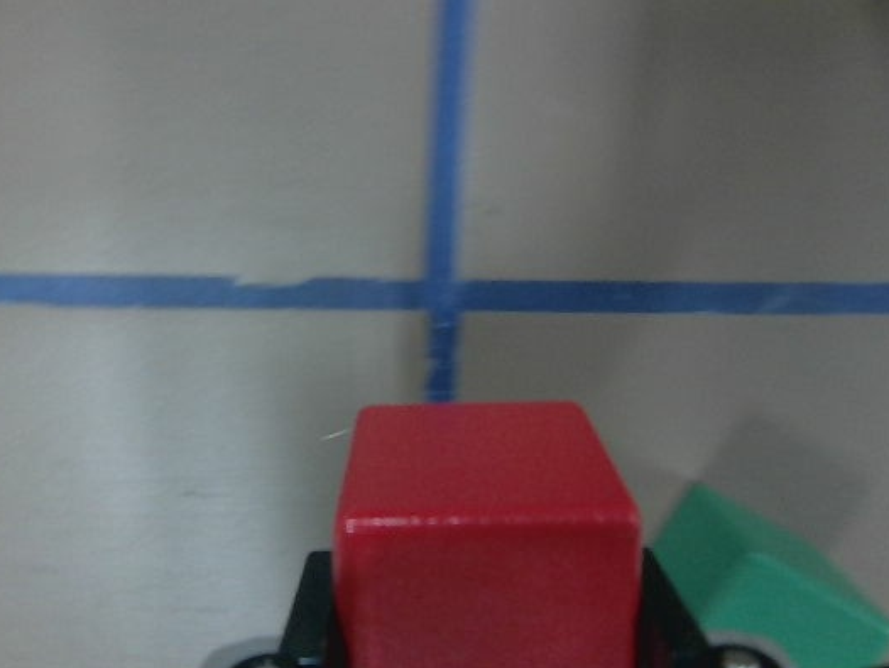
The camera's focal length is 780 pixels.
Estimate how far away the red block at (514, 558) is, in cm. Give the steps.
Real size: about 5.0 cm
Endpoints: (335, 558), (639, 558)
Apparent size = 639 - 335 = 304 px
Distance = focal length * real size / apparent size = 780 * 5.0 / 304 = 12.8 cm
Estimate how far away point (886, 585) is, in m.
0.259
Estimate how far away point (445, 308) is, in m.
0.242
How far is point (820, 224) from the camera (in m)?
0.237
